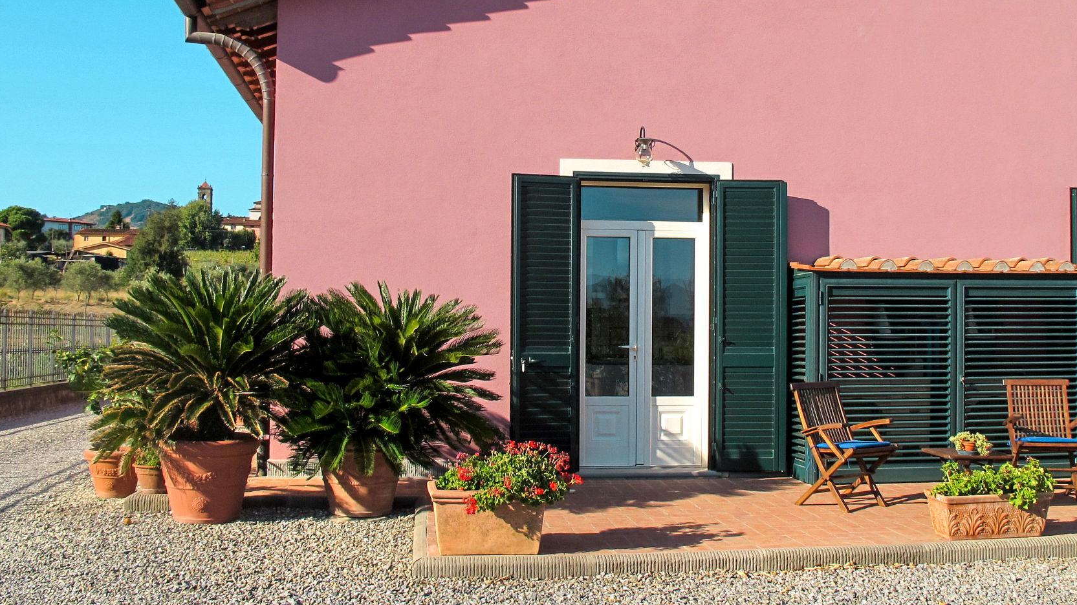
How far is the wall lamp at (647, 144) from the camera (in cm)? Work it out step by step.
Opposite edges: (644, 126), (647, 166)
Real size ≈ 32.4 cm
Size in pixels = √((647 − 644)² + (166 − 126)²) = 40 px
Focal length ≈ 1100 px
Distance = focal length × real size ÷ size in pixels = 1100 × 32.4 ÷ 40 = 891.0 cm
